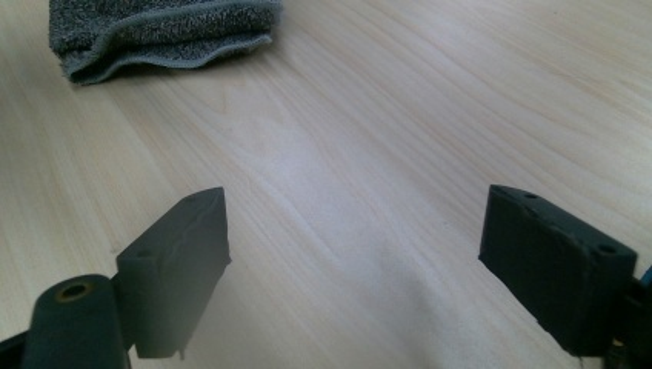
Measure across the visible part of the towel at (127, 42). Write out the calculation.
Real size ≈ 14.0 cm
Opposite edges: (49, 42), (269, 42)
Apparent size = 269 − 49 = 220 px
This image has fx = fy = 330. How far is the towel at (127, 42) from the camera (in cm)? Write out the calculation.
Distance = focal length × real size / apparent size = 330 × 14.0 / 220 = 21.0 cm
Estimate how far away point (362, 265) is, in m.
0.15
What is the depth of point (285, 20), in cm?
23.9
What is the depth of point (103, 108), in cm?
21.1
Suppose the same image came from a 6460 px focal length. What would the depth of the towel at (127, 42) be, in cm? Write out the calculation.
Distance = focal length × real size / apparent size = 6460 × 14.0 / 220 = 411.1 cm
